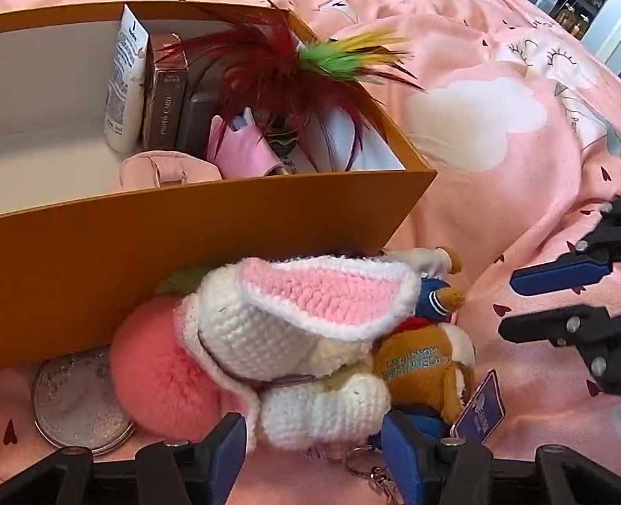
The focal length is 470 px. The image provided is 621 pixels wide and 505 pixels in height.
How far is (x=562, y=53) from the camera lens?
0.63 meters

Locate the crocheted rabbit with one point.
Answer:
(295, 326)

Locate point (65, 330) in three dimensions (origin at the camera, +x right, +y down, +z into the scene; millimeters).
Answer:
(-127, 37, 214)

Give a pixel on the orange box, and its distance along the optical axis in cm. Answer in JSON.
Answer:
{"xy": [96, 283], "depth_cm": 20.1}

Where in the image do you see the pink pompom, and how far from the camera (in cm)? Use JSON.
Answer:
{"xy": [162, 383], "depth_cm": 20.3}

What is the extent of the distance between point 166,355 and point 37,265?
73 mm

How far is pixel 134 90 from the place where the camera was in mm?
303

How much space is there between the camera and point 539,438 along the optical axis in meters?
0.22

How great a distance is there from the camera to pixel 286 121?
0.35 m

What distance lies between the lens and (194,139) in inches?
12.81

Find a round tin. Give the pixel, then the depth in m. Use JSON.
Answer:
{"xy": [80, 411], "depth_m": 0.218}

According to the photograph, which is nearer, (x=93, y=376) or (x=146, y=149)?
(x=93, y=376)

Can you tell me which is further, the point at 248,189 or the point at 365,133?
the point at 365,133

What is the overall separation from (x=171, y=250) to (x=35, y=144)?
0.21 meters

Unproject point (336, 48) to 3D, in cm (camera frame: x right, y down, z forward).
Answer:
(1.8, -14.4, 30.5)

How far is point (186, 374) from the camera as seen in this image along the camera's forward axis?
203mm

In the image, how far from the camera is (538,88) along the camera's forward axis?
0.39 m

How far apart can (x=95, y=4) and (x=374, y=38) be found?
204 millimetres

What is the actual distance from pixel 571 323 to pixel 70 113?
15.07 inches

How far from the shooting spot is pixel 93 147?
342 millimetres

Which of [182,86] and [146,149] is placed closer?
[182,86]
